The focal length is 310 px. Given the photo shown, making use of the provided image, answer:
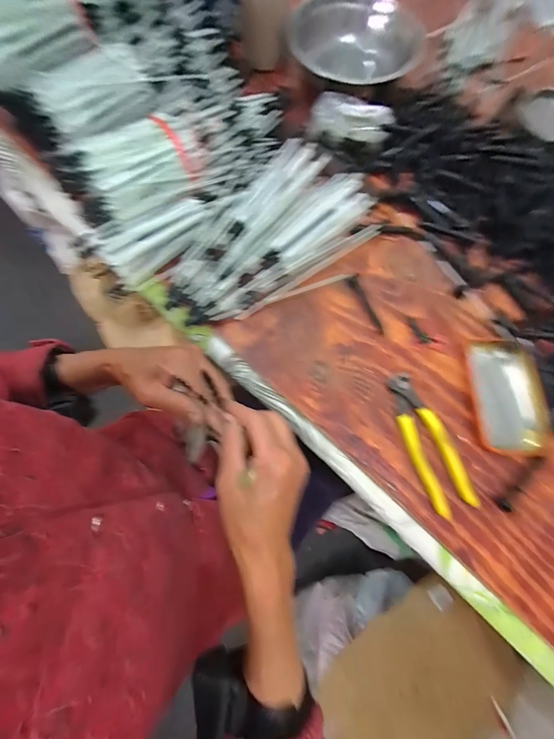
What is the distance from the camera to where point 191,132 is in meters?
0.429

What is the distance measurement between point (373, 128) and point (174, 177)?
0.325m

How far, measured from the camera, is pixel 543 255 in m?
0.454

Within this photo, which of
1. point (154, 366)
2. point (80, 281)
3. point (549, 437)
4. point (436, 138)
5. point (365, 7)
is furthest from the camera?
point (80, 281)

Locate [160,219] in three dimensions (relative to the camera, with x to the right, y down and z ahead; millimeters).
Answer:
(-156, -201, 423)

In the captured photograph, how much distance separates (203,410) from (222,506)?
0.305 feet

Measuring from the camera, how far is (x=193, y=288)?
422 millimetres

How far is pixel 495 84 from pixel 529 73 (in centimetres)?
9.5

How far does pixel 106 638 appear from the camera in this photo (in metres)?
0.187

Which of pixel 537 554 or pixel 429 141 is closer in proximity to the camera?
pixel 537 554

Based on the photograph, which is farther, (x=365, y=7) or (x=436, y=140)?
(x=365, y=7)

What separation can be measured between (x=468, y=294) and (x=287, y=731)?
0.501 m

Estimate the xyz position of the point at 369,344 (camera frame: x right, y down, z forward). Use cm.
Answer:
(12.4, -3.4, 42.3)

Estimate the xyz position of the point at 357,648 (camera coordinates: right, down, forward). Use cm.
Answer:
(17.8, 61.6, 69.4)

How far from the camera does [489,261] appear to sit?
463 mm

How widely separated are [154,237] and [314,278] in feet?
0.735

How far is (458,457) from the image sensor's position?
38.0 cm

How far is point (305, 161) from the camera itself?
0.445m

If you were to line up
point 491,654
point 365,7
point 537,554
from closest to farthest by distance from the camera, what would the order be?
point 537,554 → point 365,7 → point 491,654

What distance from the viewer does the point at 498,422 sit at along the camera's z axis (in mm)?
399

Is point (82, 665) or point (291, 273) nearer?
point (82, 665)

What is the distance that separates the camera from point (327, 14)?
2.011ft

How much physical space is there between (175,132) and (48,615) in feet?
1.708
